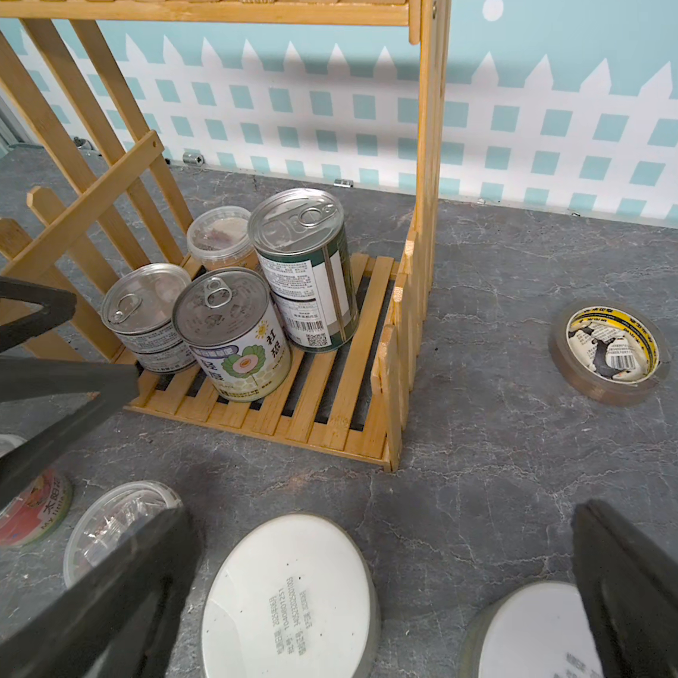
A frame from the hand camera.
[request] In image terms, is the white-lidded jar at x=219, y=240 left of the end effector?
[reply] yes
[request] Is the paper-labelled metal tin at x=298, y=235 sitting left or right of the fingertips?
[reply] Hmm, left.
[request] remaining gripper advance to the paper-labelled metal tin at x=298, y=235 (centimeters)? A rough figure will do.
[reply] Looks like 24 centimeters.
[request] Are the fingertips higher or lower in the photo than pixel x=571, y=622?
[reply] In the photo, the fingertips appear higher than pixel x=571, y=622.
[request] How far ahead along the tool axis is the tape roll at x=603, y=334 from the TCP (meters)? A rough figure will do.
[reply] 0.28 meters from the fingertips.
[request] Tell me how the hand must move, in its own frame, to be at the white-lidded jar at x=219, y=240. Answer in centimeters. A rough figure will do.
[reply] Shift 17 centimeters left, 3 centimeters down and 32 centimeters forward.
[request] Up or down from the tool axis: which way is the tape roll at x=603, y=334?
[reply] In the gripper's frame, the vertical direction toward the tape roll at x=603, y=334 is down.
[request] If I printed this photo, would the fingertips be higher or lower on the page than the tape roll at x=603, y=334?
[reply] The fingertips are lower in the photo.
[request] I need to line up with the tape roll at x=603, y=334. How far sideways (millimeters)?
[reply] From here, 215 millimeters right.
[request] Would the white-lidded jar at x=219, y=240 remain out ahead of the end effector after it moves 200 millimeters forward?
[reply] yes
